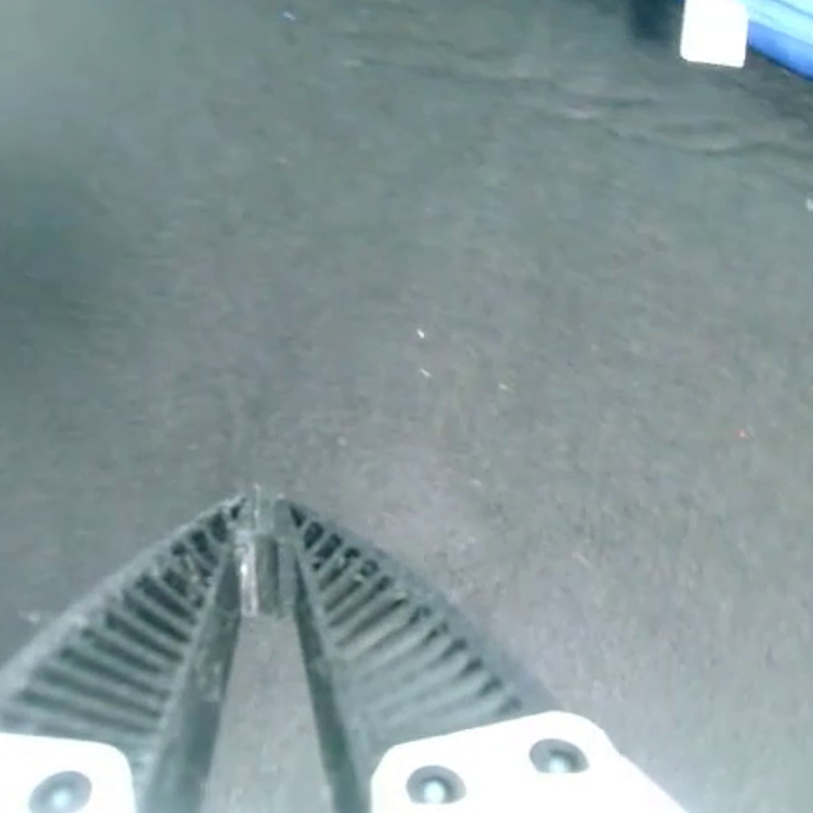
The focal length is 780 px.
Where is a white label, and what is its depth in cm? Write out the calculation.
Position in the image: (714, 35)
Opposite edges: (684, 21), (747, 27)
Size in pixels = sqrt((747 - 684)**2 + (27 - 21)**2) = 63 px
Real size ~ 1.7 cm
Depth = focal length * real size / size in pixels = 780 * 1.7 / 63 = 21.0 cm
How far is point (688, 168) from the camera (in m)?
0.215
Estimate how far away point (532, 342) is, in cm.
20.9
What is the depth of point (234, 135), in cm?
19.3
